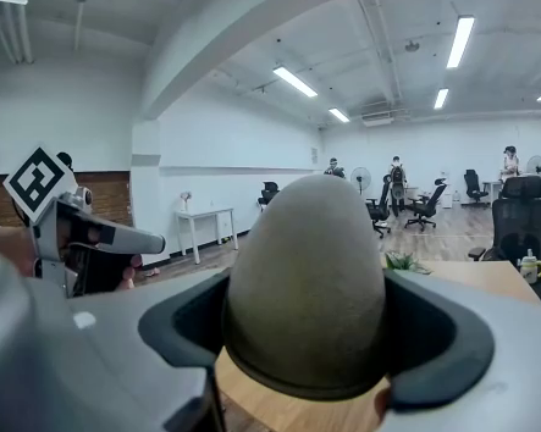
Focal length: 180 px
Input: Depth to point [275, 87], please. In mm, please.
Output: 3440 mm
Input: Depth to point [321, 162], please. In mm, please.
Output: 6184 mm
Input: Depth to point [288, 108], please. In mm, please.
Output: 4323 mm
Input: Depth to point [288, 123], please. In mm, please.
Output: 4652 mm
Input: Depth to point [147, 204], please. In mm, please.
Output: 2515 mm
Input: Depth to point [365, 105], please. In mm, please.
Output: 4363 mm
